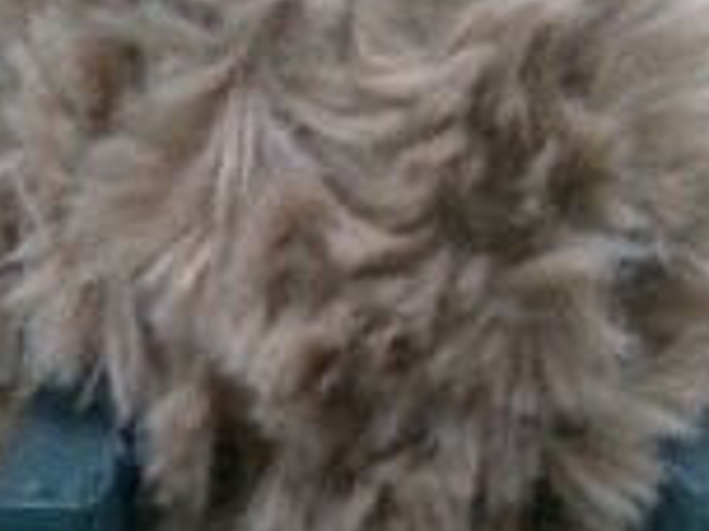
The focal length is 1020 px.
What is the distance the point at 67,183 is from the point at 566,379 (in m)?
0.041

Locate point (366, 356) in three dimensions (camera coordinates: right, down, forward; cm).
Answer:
(0.1, 0.7, 7.4)

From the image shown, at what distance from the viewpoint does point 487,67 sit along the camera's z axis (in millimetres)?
73

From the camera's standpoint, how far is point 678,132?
0.250 ft

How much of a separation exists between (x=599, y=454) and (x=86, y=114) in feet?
0.154

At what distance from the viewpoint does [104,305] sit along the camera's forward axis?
0.254 ft

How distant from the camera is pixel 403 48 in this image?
0.244ft

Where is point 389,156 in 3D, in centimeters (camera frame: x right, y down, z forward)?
(0.2, -0.8, 7.4)

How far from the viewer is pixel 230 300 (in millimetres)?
74

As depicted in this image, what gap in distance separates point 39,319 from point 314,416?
0.024 m

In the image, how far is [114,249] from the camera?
77 mm

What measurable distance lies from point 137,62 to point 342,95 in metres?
0.016

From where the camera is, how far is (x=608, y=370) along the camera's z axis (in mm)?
77

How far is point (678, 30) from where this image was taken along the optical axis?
0.076m

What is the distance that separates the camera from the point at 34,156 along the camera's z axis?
0.079 metres

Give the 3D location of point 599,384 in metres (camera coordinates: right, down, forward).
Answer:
(0.018, 0.009, 0.077)
